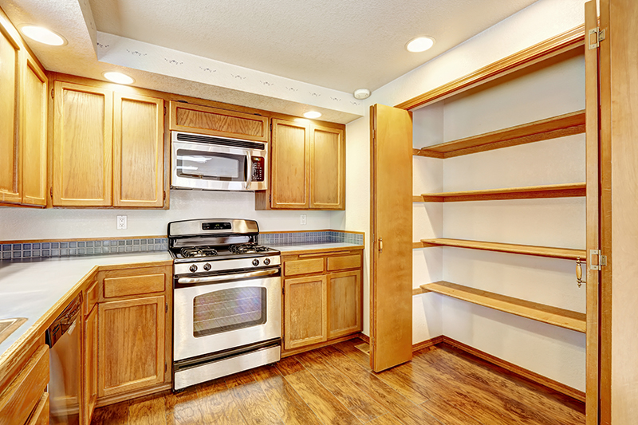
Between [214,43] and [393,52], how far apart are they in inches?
51.4

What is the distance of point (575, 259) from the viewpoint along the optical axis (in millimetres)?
1954

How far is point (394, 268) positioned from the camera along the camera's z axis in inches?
98.3

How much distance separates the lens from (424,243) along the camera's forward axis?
2.87m

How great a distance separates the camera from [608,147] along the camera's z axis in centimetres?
129

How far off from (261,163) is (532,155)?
2232mm

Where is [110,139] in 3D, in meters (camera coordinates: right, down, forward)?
(-1.54, -0.54, 2.22)

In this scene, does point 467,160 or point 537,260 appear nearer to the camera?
point 537,260

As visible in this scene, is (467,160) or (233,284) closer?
(233,284)

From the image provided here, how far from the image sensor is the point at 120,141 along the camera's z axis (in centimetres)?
226

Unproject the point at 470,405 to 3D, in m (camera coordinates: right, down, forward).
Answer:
(1.01, 1.29, 2.01)

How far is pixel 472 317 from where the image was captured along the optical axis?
108 inches

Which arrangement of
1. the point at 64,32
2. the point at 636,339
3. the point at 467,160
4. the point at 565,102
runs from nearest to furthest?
the point at 636,339 → the point at 64,32 → the point at 565,102 → the point at 467,160

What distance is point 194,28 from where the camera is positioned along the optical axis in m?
1.95

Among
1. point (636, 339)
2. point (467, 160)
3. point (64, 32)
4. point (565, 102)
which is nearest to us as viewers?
point (636, 339)

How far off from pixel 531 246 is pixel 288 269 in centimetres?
193

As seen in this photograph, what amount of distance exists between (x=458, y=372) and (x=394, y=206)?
143 cm

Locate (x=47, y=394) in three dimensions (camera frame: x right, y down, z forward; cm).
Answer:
(-94, 63, 104)

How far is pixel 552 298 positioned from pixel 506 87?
1.69 m

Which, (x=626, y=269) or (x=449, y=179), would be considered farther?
(x=449, y=179)

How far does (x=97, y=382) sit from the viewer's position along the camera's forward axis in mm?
1939

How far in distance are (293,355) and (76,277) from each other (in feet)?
5.97

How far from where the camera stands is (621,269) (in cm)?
125
